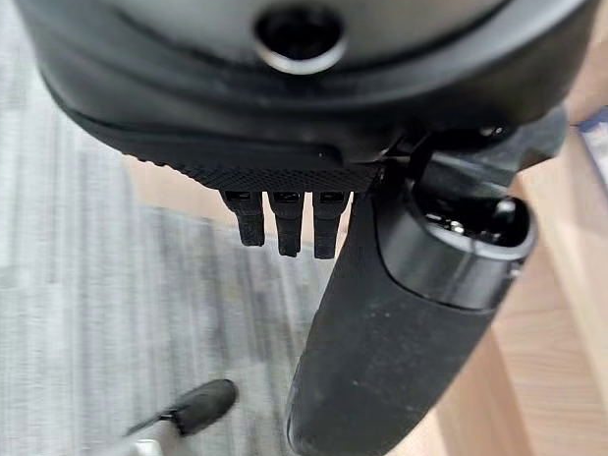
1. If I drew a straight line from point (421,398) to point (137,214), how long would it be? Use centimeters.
68.3 cm
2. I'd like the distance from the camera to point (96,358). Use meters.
0.522 m
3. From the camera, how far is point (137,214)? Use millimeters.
639 mm
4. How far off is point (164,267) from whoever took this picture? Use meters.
0.616 m
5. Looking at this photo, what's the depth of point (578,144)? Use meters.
0.377 m
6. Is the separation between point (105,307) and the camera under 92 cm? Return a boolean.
True
